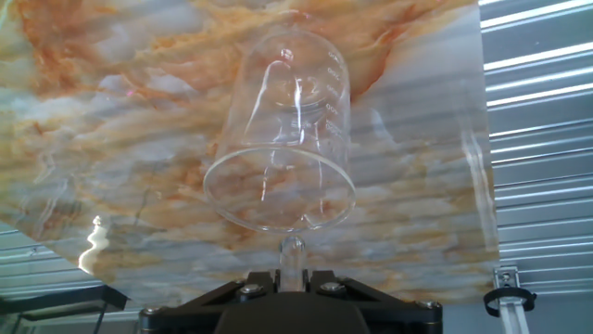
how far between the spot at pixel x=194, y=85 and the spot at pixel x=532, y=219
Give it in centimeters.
39.1 cm

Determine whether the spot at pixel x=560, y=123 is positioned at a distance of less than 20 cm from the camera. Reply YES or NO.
NO

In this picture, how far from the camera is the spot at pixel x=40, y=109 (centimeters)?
38.7 cm

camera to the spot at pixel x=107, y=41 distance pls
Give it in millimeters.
324 mm

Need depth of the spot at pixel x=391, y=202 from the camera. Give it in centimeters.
46.6 cm

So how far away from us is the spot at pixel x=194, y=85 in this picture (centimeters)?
35.3 cm

